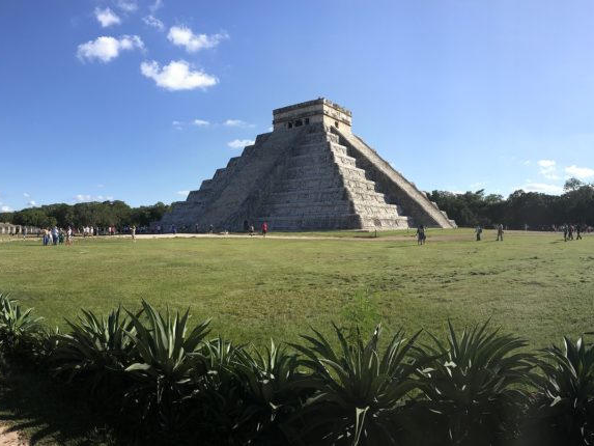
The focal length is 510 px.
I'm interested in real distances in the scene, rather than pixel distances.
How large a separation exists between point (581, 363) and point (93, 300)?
780 cm

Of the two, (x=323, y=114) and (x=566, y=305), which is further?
(x=323, y=114)

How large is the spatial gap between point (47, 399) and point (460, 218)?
250 feet

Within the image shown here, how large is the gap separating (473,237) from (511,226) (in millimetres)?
50986

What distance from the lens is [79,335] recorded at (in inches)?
200

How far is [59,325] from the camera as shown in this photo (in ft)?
24.2

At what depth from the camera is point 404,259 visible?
1565 cm

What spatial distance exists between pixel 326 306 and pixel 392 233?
30.7m

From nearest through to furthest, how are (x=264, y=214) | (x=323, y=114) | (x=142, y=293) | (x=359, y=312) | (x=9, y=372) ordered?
1. (x=359, y=312)
2. (x=9, y=372)
3. (x=142, y=293)
4. (x=264, y=214)
5. (x=323, y=114)

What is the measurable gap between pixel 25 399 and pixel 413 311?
16.8 ft

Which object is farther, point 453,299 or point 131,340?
point 453,299

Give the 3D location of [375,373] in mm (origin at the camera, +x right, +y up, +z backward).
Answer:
(571, -1095, -3698)

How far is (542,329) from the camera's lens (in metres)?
6.33

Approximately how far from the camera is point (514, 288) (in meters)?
9.20

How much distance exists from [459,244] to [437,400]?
21254mm

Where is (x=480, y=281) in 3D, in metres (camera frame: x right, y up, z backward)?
(3.67, -1.17, -10.24)

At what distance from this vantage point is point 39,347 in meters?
5.89

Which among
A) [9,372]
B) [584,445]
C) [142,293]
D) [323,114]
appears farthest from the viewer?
[323,114]

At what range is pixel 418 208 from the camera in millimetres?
51976

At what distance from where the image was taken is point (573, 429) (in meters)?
3.74

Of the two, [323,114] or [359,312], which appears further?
[323,114]

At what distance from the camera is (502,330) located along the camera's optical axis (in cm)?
634

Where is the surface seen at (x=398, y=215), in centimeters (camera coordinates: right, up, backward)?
(1023, 79, -5141)
